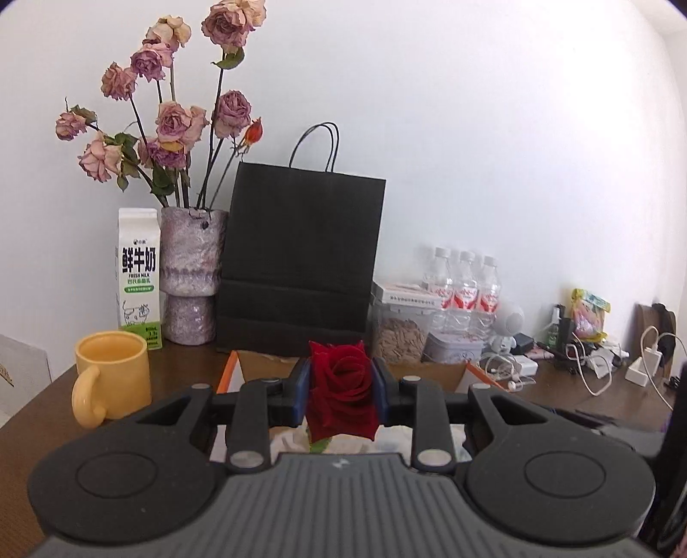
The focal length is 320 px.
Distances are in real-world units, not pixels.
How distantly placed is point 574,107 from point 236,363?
106.8 centimetres

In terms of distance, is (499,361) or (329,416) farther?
(499,361)

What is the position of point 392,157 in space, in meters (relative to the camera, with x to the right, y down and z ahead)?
(0.104, -0.264, 0.615)

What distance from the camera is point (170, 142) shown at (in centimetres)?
36.8

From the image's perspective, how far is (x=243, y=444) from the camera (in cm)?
6.3

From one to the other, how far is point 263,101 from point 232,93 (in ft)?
0.63

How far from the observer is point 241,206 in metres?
0.50

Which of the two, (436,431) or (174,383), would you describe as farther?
(174,383)

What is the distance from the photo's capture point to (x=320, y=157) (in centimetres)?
59.1

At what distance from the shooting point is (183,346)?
1.691ft

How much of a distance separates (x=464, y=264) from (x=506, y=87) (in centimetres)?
48.1

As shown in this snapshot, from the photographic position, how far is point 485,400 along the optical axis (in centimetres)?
8.3

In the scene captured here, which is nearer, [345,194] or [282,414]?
[282,414]

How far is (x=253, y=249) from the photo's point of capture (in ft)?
1.67

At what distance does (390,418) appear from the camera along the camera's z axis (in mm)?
97

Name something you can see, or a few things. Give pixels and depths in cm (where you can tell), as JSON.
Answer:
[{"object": "dark red rose", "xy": [343, 394], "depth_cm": 12.8}, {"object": "milk carton", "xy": [138, 274], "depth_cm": 43.4}, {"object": "yellow mug", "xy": [114, 378], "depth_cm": 26.8}, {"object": "open cardboard box", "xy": [434, 373]}, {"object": "black paper bag", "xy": [300, 257], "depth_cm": 52.1}]

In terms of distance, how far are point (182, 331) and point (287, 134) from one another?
42.4 cm

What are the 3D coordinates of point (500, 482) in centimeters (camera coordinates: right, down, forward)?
(3.0, 3.7, 4.7)
